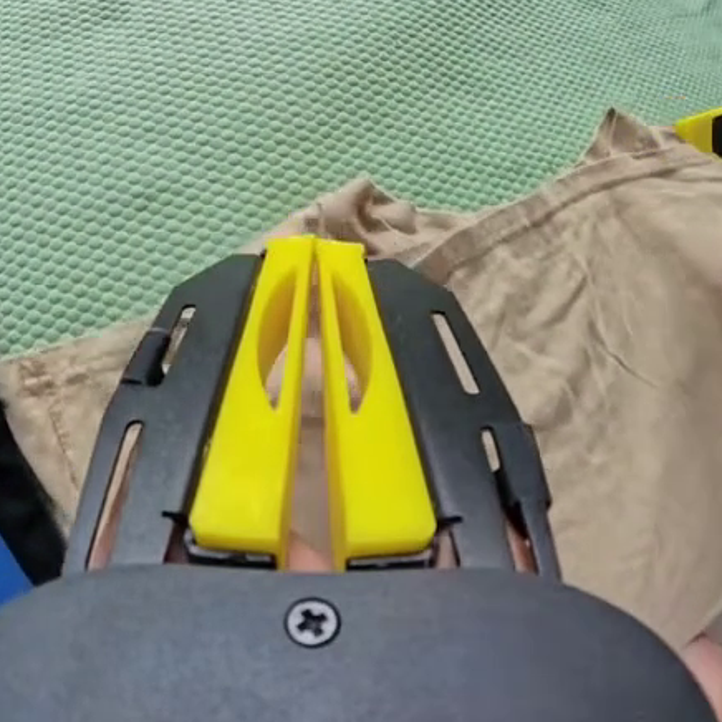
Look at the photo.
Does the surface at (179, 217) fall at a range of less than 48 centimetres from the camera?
yes

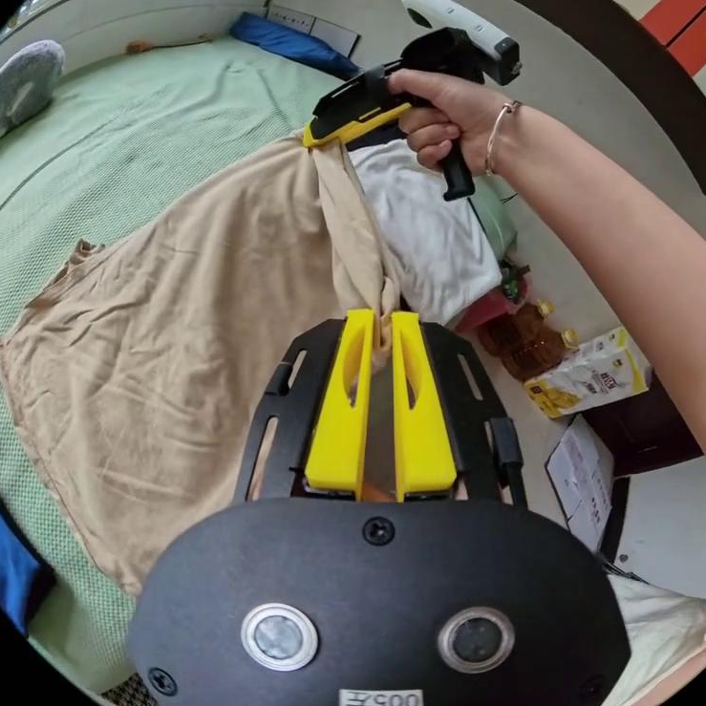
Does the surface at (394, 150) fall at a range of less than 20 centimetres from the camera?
no

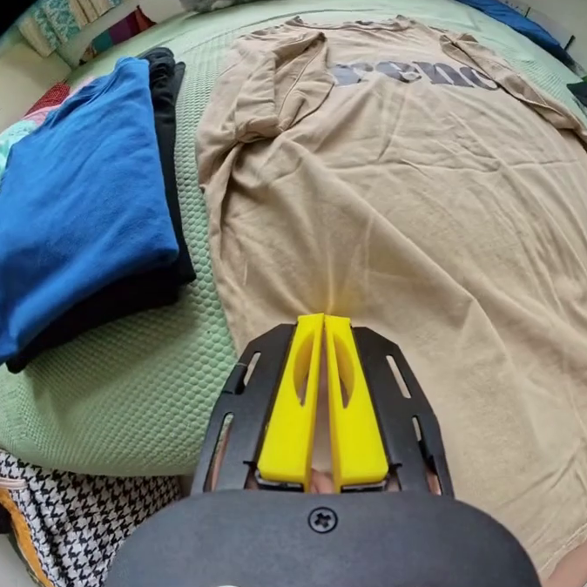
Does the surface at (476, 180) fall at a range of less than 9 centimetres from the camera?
no

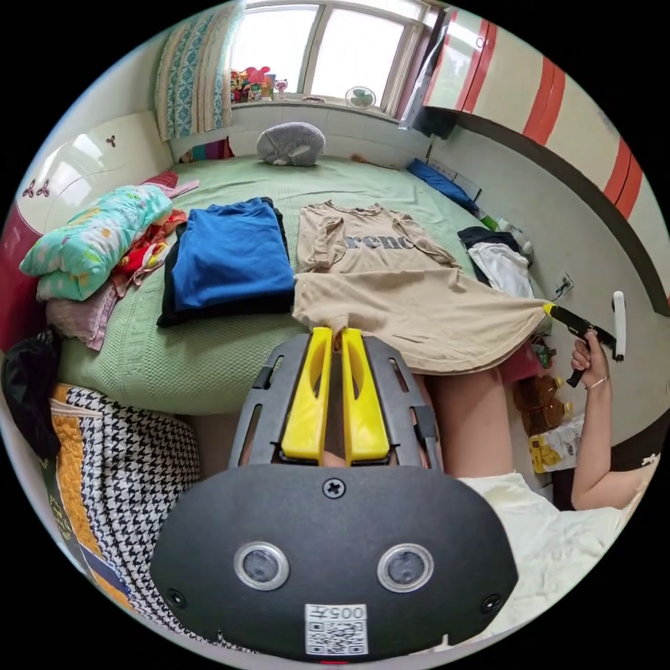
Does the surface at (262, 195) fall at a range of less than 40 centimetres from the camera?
no

